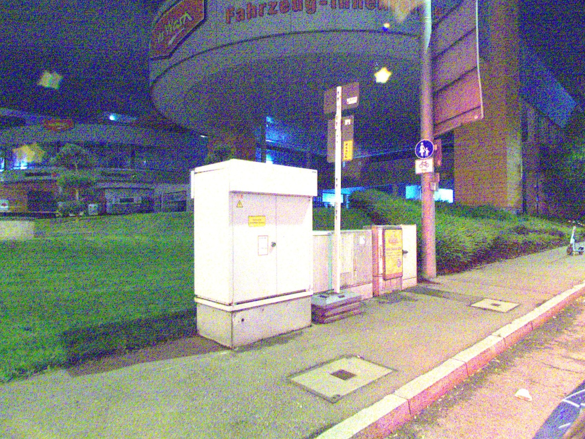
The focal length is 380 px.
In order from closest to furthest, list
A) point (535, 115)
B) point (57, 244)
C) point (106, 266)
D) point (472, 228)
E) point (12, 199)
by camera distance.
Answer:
point (106, 266)
point (57, 244)
point (472, 228)
point (535, 115)
point (12, 199)

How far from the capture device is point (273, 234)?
4.28 m

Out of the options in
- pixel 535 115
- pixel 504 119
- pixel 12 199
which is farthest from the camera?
pixel 12 199

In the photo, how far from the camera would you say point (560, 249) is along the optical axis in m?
15.9

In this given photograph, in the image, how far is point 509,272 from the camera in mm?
9320

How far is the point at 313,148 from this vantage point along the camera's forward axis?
54.6m

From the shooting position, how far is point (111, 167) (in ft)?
154

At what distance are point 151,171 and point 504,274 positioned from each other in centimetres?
4743

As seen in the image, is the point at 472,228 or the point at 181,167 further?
the point at 181,167

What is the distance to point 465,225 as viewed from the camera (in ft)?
37.4

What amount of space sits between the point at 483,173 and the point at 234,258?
84.0 feet

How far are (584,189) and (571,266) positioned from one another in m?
24.0

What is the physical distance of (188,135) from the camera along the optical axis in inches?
2081

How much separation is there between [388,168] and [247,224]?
44548mm

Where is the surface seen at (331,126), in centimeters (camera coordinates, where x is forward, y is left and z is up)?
(542, -55, 128)

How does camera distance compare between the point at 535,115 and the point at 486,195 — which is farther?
the point at 535,115

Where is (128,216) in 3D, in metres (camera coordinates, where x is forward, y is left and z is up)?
(12.67, 5.65, 0.11)

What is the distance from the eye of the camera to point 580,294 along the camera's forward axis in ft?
24.0

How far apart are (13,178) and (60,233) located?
49758 mm

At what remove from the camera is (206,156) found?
13.3 m

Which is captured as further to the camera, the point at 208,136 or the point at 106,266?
the point at 208,136

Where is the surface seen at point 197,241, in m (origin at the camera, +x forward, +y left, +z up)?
(4.27, 1.09, -0.24)

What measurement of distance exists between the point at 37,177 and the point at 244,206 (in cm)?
5300
